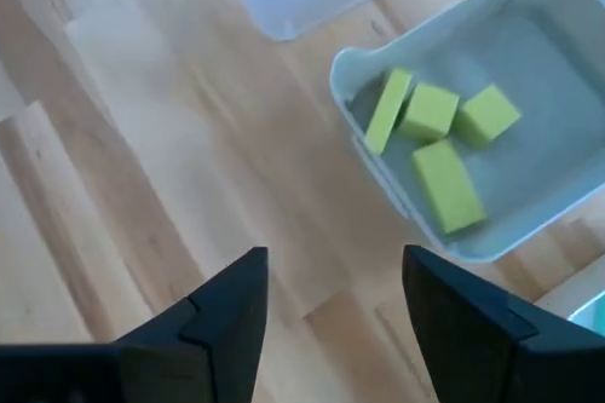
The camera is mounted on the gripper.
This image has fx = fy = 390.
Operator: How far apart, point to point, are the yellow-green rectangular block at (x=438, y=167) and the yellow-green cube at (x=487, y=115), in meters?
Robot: 0.046 meters
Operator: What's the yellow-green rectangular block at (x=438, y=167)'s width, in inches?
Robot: 1.3 inches
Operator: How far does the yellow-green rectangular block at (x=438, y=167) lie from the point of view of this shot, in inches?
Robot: 10.7 inches
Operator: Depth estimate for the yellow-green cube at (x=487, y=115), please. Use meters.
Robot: 0.262 meters
